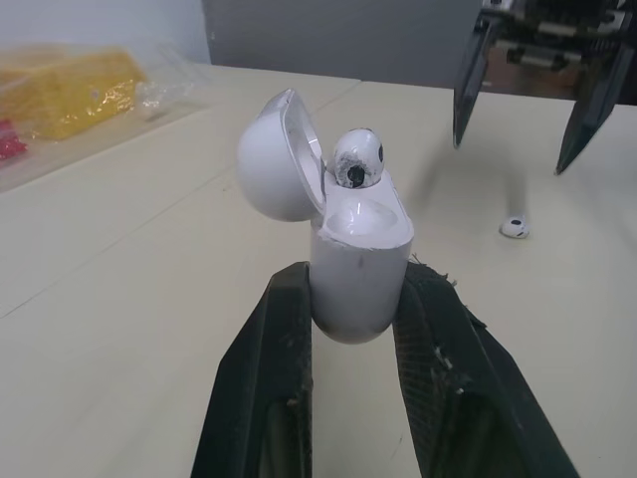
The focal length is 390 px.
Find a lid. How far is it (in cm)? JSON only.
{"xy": [280, 163], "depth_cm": 6.9}
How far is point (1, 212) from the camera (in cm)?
31.9
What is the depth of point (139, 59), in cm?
51.3
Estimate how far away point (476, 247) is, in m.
0.262
